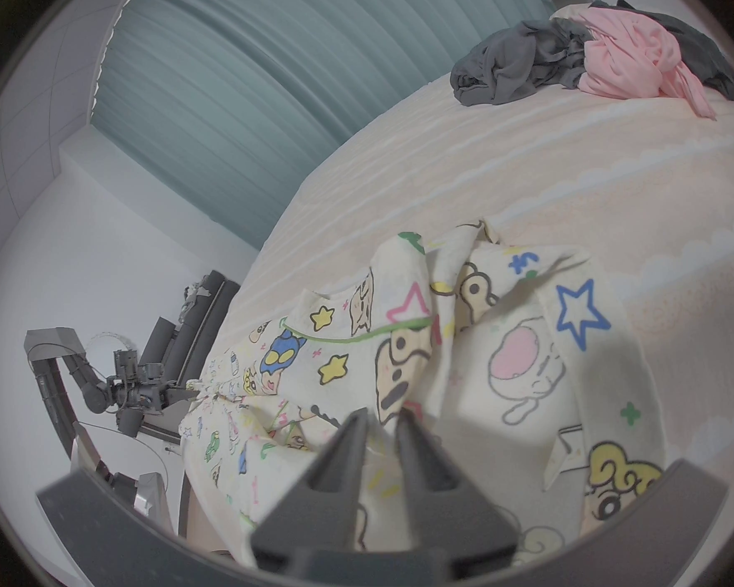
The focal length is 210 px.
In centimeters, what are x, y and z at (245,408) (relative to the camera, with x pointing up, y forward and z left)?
(-10.5, 16.9, 11.3)

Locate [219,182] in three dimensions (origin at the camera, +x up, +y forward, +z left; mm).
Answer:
(1003, 1603, 1335)

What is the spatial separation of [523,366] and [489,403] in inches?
0.89

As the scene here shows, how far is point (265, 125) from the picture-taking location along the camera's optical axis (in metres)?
1.230

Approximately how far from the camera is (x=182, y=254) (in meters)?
1.673

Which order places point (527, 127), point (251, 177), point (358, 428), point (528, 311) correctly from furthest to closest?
point (251, 177) > point (527, 127) > point (528, 311) > point (358, 428)

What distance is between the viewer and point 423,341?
73mm

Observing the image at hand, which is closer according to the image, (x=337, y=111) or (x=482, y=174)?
(x=482, y=174)

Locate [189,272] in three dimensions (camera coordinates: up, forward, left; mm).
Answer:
(215, 1763, 1747)

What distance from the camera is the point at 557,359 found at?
0.069 m

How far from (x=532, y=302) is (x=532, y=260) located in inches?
1.07

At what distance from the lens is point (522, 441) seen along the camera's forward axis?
0.063m

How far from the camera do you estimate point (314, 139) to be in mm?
1315

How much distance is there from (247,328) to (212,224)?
7.240 ft

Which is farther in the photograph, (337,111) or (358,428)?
(337,111)

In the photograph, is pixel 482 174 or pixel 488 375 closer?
pixel 488 375

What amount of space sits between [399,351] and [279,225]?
34.01 inches

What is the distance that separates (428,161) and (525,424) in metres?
0.291

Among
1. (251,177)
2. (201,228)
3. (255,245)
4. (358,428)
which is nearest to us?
(358,428)

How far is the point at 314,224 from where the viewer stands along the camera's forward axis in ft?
1.413

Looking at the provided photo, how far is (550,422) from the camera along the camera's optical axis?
0.195 feet

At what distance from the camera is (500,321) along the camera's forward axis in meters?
0.097

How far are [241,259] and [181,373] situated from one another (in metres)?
1.257
